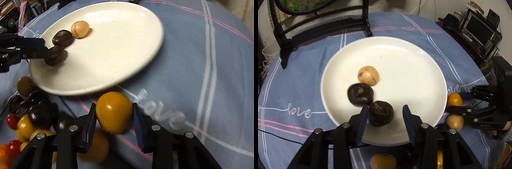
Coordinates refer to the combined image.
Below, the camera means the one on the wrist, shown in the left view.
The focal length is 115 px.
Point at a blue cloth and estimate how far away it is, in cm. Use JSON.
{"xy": [200, 67], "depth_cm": 13.5}
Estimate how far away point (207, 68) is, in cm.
13.2
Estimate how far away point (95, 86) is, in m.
0.120
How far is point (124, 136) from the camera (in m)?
0.115
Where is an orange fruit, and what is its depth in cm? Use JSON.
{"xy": [114, 114], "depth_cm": 9.8}
